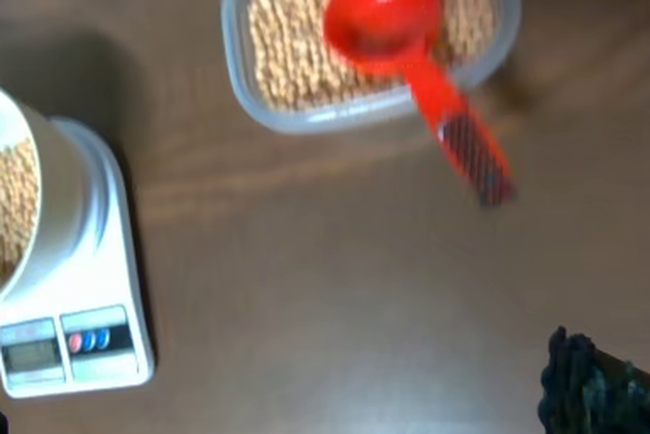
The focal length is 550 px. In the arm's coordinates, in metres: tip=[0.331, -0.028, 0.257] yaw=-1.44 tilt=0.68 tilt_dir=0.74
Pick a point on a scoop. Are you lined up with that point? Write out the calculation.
Scoop: at (385, 7)
Where the gripper would land if lowered straight down: (439, 311)
Error right in the image ≈ -0.018 m
Error up in the image ≈ 0.174 m
Image right, in the arm's axes = (cos(yaw), sin(yaw)) = (cos(-1.44), sin(-1.44)) = (0.130, -0.991)
Image up, in the arm's axes = (-sin(yaw), cos(yaw)) = (0.991, 0.130)
Move = error right · image right + error up · image up = -0.018 · (0.130, -0.991) + 0.174 · (0.991, 0.130) = (0.170, 0.040) m
Goal = tip + move = (0.331, -0.028) + (0.170, 0.040) = (0.501, 0.012) m
Length of the move = √(0.170² + 0.040²) = 0.175 m
Lined up (within 0.02 m)? 0.175 ≥ 0.02, so no
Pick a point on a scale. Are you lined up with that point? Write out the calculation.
Scale: at (68, 331)
Where the gripper would land if lowered straight down: (439, 311)
Error right in the image ≈ -0.281 m
Error up in the image ≈ -0.025 m
Image right, in the arm's axes = (cos(yaw), sin(yaw)) = (cos(-1.44), sin(-1.44)) = (0.130, -0.991)
Image up, in the arm's axes = (-sin(yaw), cos(yaw)) = (0.991, 0.130)
Move = error right · image right + error up · image up = -0.281 · (0.130, -0.991) + (-0.025) · (0.991, 0.130) = (-0.061, 0.275) m
Goal = tip + move = (0.331, -0.028) + (-0.061, 0.275) = (0.270, 0.247) m
Length of the move = √((-0.061)² + 0.275²) = 0.282 m
Lined up (within 0.02 m)? 0.282 ≥ 0.02, so no
